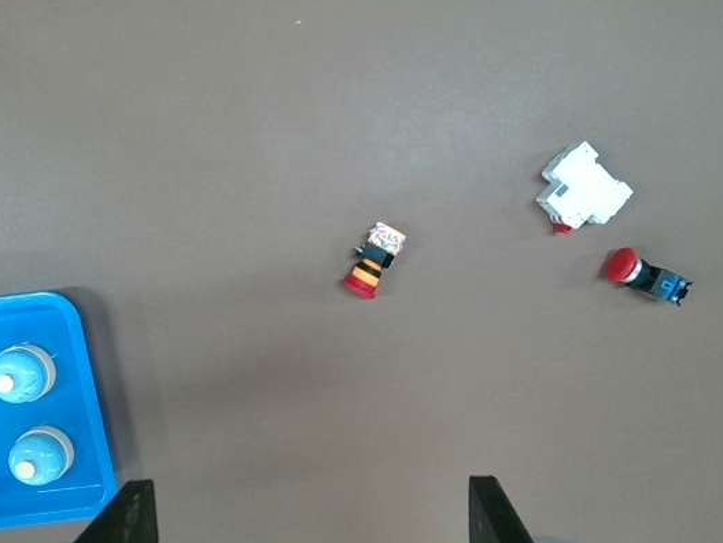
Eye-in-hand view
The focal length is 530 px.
The straight-line distance between the surface at x=140, y=383 and the surface at x=589, y=538 is 56 cm.
The straight-line distance between the surface at x=103, y=126 and the surface at x=254, y=446 is 38 cm.
The straight-line distance between the surface at x=578, y=107 and the surface at x=404, y=273 is 25 cm.
The range from the camera to the surface at x=254, y=446 is 60 cm.
From where the picture was taken, the surface at x=70, y=196 is about 56 cm away.
The surface at x=103, y=126 lies at roughly 55 cm from the camera.
The distance between the lens and the surface at x=404, y=273 is 58 cm.
The surface at x=578, y=107 is at a depth of 56 cm.
